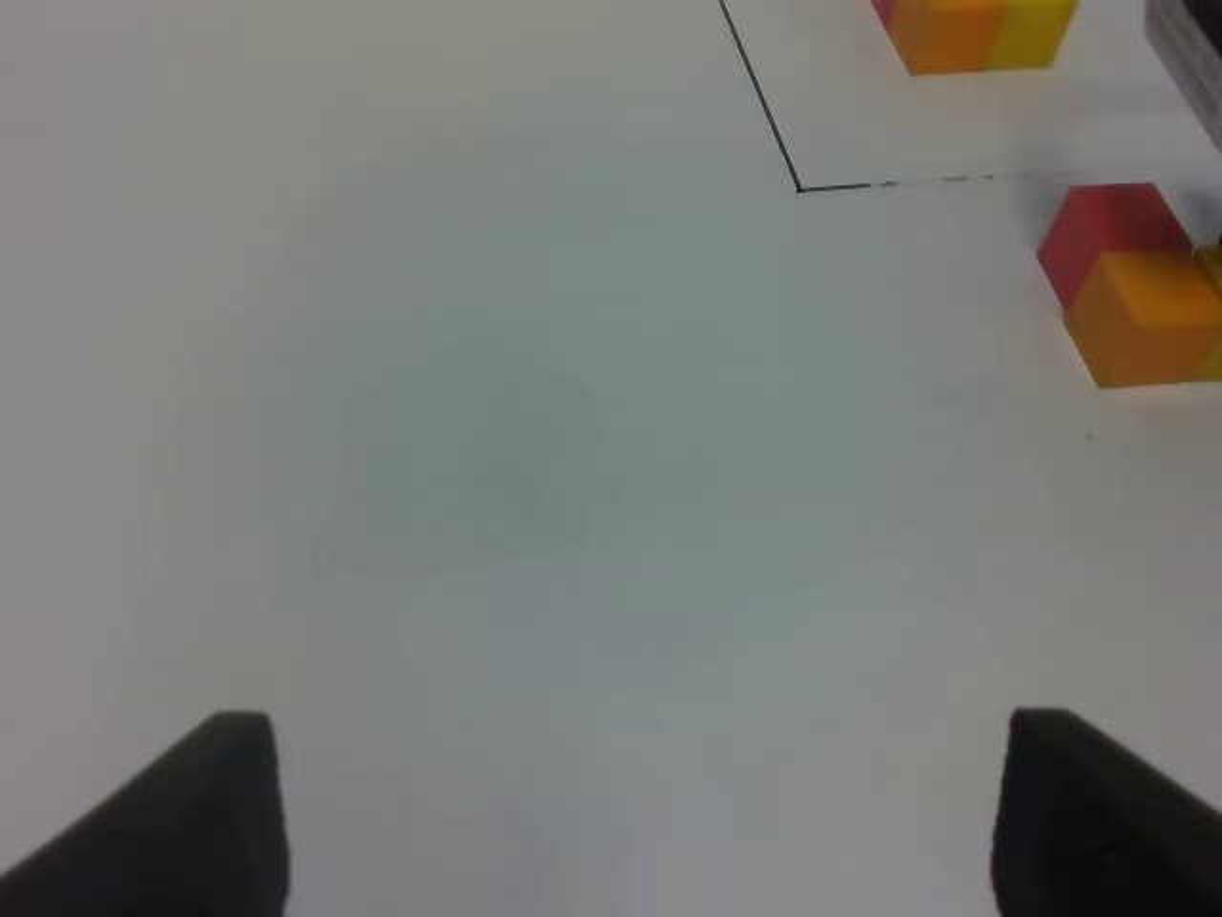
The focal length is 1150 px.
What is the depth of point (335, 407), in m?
0.449
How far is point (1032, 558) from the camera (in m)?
0.427
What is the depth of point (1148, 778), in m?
0.104
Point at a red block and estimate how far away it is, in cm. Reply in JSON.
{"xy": [1104, 218], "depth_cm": 48.4}
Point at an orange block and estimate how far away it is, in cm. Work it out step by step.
Pixel: (1142, 319)
Opposite edges: (1143, 253), (1143, 384)
Size in the image = 384 - 253 = 131 px
Physical size: about 5.3 cm
Depth = focal length * physical size / size in the image = 1150 * 5.3 / 131 = 46.5 cm
